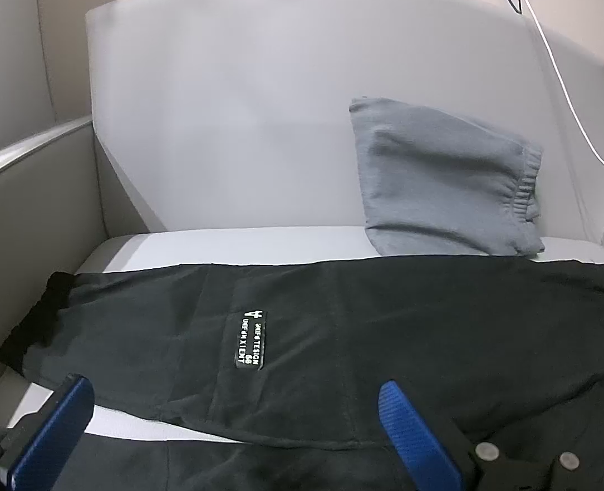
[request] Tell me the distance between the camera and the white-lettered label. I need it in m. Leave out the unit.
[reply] 0.313
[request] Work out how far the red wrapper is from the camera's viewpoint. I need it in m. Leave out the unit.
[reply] Red wrapper not found
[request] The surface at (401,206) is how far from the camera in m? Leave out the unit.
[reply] 0.464
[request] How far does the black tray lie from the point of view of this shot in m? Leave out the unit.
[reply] Not in the image
